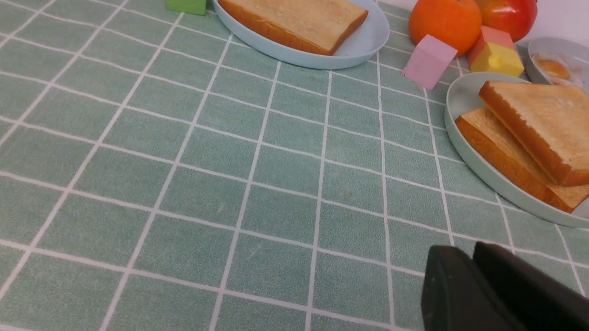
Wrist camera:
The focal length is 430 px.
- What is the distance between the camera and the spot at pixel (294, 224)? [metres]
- 0.277 m
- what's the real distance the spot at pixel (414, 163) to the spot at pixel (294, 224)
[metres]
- 0.136 m
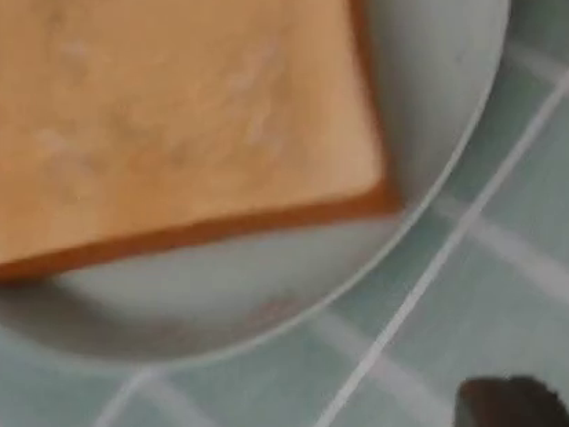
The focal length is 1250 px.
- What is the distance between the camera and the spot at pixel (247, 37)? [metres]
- 0.326 m
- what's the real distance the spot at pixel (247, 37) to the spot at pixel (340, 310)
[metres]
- 0.075 m
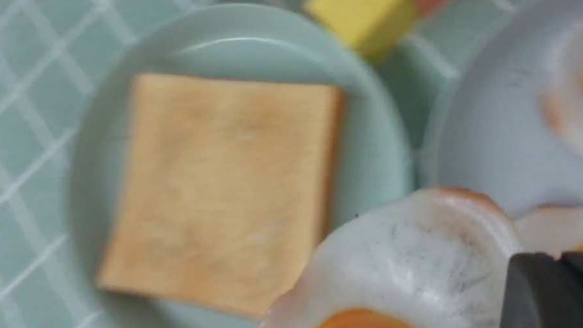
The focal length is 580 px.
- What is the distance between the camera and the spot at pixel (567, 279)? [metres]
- 0.095 m
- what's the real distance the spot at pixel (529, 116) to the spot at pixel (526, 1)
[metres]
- 0.051 m
